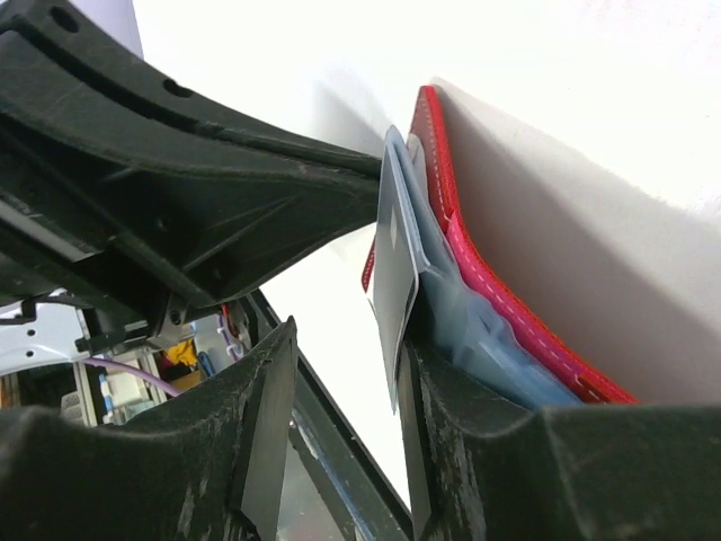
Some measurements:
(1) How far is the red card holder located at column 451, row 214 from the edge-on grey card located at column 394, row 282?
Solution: 1.2 in
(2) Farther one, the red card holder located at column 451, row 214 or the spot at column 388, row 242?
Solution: the spot at column 388, row 242
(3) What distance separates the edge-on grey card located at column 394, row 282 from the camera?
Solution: 5.4 in
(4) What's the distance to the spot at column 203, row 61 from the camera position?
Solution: 13.2 in
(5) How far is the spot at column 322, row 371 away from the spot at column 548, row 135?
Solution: 9.3 in
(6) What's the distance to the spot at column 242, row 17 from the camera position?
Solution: 9.8 in
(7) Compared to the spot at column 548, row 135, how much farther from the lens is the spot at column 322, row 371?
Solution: 7.8 in
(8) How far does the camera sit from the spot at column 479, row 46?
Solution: 4.7 in
